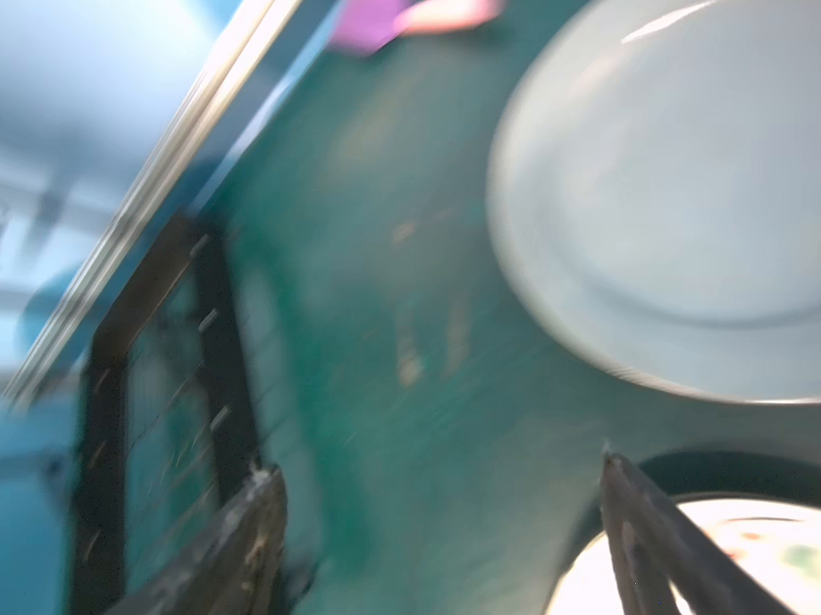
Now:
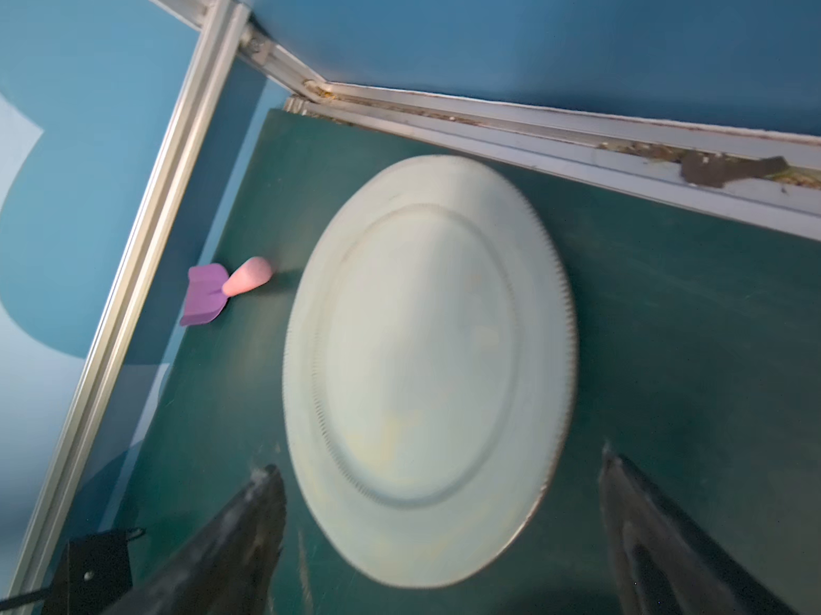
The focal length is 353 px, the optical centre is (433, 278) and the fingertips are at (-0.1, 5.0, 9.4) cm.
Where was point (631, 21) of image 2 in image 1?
out of view
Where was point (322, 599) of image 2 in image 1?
[483, 353]
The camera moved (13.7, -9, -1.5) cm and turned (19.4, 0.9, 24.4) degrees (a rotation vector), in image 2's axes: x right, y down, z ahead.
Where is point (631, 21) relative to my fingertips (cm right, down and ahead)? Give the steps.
Same point in image 1: out of view, so can't triangulate
Depth ~ 16.2 cm
Right of the camera ~ 9.1 cm
Down from the camera ~ -11.0 cm
Offset = (right, down, depth) - fingertips = (9.1, -11.0, 16.2) - (-0.1, 5.0, 9.4) = (9.2, -16.0, 6.8) cm
Would the fingertips close on that exact spot? no
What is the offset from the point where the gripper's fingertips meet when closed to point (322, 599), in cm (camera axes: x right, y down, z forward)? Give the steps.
Same point in image 1: (483, 353)
Lens distortion: small
Without the rotation = (483, 353) rotated by (-19.4, -0.9, -24.4) degrees = (541, 457)
Disparity in x = 541 - 322 = 219 px
Pixels from centre = 541 - 433 = 108 px
Depth = (focal length * move right - pixels from centre * move ahead) / disparity = (353 * 13.7 - 108 * (-1.5)) / 219 = (4836.1 - (-162)) / 219 = 4998.1 / 219 = 22.8 cm
Right of the camera ~ -7.2 cm
Down from the camera ~ 19.5 cm
Offset = (right, down, depth) - fingertips = (-7.2, 19.5, 22.8) - (-0.1, 5.0, 9.4) = (-7.1, 14.5, 13.4) cm
Would the fingertips close on that exact spot? no
